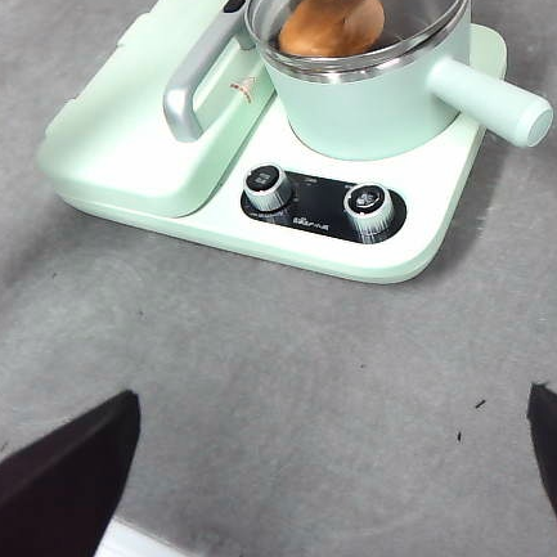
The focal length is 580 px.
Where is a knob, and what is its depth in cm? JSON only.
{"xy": [268, 189], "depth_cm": 42.7}
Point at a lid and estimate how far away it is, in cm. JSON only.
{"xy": [111, 151], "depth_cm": 47.0}
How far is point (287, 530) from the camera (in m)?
0.369
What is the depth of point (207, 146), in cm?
44.8
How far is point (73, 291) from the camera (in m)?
0.519
